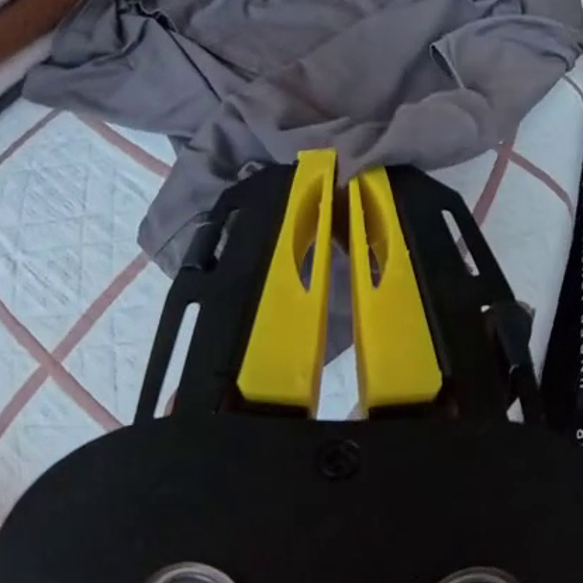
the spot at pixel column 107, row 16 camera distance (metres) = 0.36
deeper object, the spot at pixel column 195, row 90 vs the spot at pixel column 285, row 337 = spot at pixel column 195, row 90
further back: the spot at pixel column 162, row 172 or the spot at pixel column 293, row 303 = spot at pixel column 162, row 172
